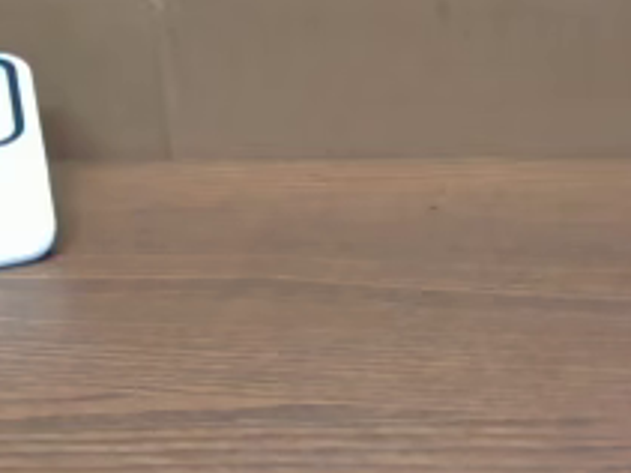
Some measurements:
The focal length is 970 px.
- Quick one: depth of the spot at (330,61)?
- 0.609 m.
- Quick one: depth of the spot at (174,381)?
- 0.428 m.
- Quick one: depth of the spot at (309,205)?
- 0.578 m.
